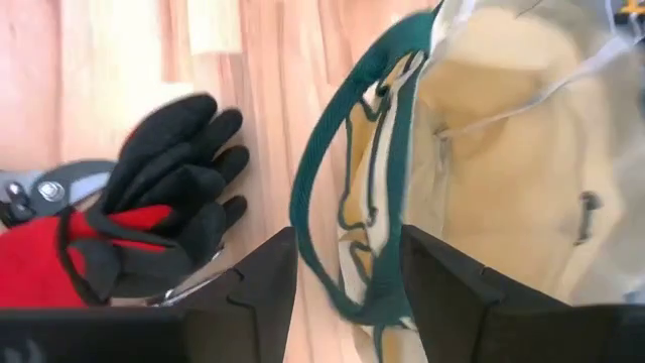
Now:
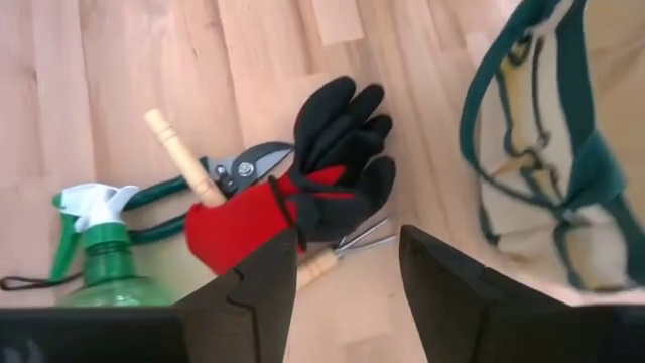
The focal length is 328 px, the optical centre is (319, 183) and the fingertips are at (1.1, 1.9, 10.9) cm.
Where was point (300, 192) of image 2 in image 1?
[95, 237]
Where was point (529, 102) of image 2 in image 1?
[366, 167]
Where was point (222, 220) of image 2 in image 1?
out of view
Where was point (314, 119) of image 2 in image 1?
[151, 140]
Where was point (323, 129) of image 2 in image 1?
[156, 155]
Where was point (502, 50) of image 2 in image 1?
[350, 99]
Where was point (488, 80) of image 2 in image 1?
[335, 127]
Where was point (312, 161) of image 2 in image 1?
[130, 196]
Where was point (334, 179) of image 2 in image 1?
[148, 224]
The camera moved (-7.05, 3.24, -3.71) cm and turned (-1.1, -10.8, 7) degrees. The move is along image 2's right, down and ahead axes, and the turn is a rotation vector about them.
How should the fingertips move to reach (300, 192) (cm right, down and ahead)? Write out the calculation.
In image 1: (95, 237)
Lens distortion: small
Corrected for the turn = (95, 237) rotated by (1.1, 10.8, -7) degrees = (183, 246)
Parallax in x = 183 − 300 = -117 px
Pixels from centre = 183 − 319 = -136 px
Depth = (focal length × move right − pixels from centre × move ahead) ÷ parallax = (328 × (-7.05) − (-136) × (-3.71)) ÷ (-117) = (-2312.4 − 504.56) ÷ (-117) = -2816.96 ÷ (-117) = 24.1 cm
Right of the camera = (x − centre x) × depth ÷ focal length = (300 − 319) × 24.1 ÷ 328 = -1.4 cm
Down from the camera = (y − centre y) × depth ÷ focal length = (192 − 183) × 24.1 ÷ 328 = 0.7 cm
From the fingertips = (right, down, depth) − fingertips = (-1.4, 0.7, 24.1) − (1.1, 1.9, 10.9) = (-2.5, -1.2, 13.2) cm
Between the fingers? no
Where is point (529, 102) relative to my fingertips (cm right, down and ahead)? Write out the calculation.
In image 1: (366, 167)
Lens distortion: small
Corrected for the turn = (366, 167) rotated by (1.1, 10.8, -7) degrees = (429, 150)
Parallax in x = 429 − 529 = -100 px
Pixels from centre = 429 − 319 = 110 px
Depth = (focal length × move right − pixels from centre × move ahead) ÷ parallax = (328 × (-7.05) − 110 × (-3.71)) ÷ (-100) = (-2312.4 − (-408.1)) ÷ (-100) = -1904.3 ÷ (-100) = 19.0 cm
Right of the camera = (x − centre x) × depth ÷ focal length = (529 − 319) × 19.0 ÷ 328 = 12.2 cm
Down from the camera = (y − centre y) × depth ÷ focal length = (102 − 183) × 19.0 ÷ 328 = -4.7 cm
From the fingertips = (right, down, depth) − fingertips = (12.2, -4.7, 19.0) − (1.1, 1.9, 10.9) = (11.1, -6.6, 8.1) cm
Between the fingers? no
